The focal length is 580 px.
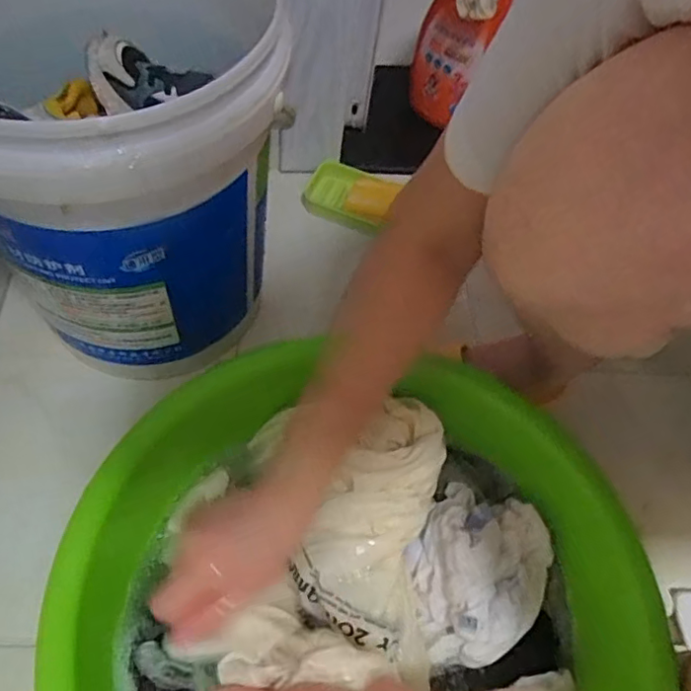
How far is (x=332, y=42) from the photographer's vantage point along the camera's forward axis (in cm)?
71.0

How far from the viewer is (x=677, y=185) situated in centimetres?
20.0

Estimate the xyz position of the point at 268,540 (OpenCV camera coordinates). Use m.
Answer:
(-0.057, 0.142, 0.416)

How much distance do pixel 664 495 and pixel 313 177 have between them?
0.58 m

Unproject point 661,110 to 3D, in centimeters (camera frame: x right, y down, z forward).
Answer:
(10.4, -7.8, 20.0)

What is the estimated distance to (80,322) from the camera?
536 mm

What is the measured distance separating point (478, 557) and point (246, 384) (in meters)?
0.24

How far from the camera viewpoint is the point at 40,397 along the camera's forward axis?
2.041 ft

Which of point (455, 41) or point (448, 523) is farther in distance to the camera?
point (455, 41)

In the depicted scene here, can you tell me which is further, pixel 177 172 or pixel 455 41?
pixel 455 41

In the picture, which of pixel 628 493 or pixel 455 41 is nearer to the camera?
pixel 628 493

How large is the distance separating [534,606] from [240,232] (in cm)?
41.2

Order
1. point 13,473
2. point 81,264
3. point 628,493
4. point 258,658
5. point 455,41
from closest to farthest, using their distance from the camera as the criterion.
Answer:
point 258,658 → point 81,264 → point 13,473 → point 628,493 → point 455,41

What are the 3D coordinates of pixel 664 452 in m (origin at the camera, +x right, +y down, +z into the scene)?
(0.355, 0.120, 0.671)

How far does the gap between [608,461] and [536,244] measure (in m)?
0.50

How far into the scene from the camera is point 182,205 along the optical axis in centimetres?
42.9

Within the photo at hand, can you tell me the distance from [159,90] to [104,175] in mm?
186

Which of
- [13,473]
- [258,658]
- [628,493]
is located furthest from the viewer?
[628,493]

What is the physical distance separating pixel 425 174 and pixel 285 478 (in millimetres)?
239

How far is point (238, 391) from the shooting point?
1.620ft

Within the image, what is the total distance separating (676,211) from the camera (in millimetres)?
203

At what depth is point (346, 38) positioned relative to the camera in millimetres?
722

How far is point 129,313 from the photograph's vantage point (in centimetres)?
52.2
